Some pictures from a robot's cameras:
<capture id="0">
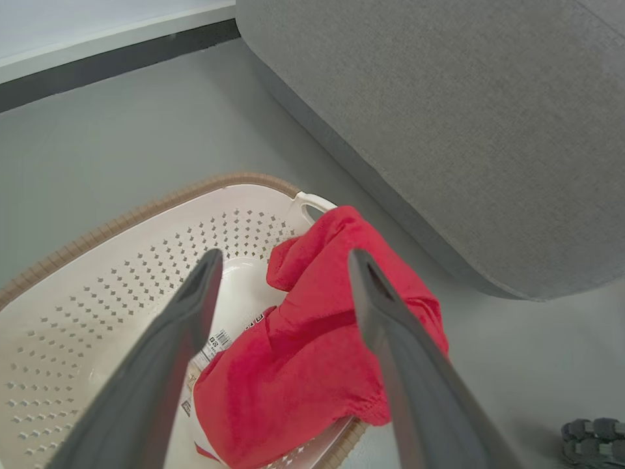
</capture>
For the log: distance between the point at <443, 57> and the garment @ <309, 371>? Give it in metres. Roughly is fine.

About 0.28 m, straight-line.

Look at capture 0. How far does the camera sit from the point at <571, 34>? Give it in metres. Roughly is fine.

0.23 m from the camera.

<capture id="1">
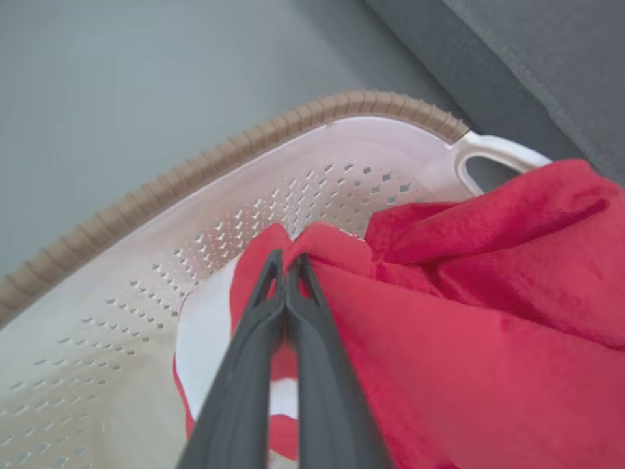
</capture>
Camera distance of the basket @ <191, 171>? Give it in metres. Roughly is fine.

The camera is 0.13 m from the basket @ <191, 171>.

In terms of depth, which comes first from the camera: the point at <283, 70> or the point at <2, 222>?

Pretty sure it's the point at <2, 222>.

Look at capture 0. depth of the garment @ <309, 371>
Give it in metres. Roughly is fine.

Looks like 0.25 m.

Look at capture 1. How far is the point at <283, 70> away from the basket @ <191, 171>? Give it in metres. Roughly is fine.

0.25 m

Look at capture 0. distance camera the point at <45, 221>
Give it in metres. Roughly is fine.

It's roughly 0.35 m from the lens.

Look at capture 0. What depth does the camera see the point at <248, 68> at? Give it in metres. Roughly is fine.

Around 0.56 m.

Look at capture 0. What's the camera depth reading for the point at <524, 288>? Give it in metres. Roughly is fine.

Roughly 0.34 m from the viewpoint.

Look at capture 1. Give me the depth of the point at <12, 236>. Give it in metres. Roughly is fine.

The depth is 0.21 m.

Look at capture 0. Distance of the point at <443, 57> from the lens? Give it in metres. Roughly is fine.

The camera is 0.28 m from the point at <443, 57>.

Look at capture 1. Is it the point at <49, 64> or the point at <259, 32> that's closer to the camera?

The point at <49, 64> is nearer the lens.

